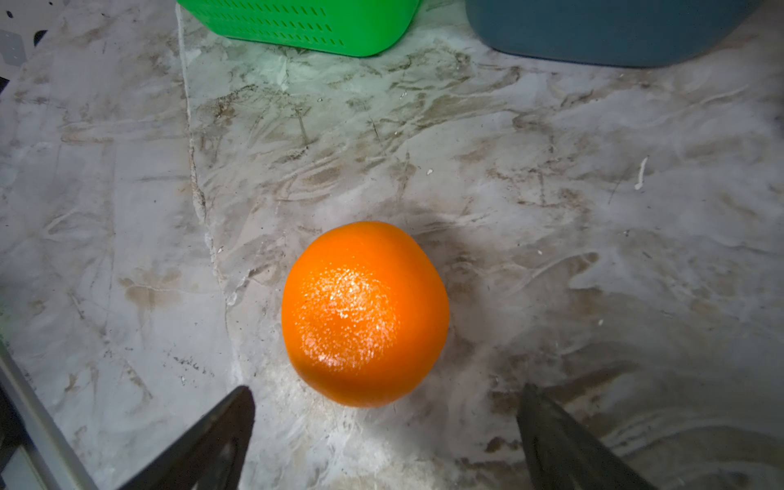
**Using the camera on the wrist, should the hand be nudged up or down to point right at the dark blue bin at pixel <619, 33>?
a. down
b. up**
b

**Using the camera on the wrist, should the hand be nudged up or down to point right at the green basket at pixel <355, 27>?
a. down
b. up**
b

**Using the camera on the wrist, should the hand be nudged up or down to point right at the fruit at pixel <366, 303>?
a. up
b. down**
a

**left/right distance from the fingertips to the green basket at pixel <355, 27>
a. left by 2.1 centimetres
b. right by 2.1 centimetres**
a

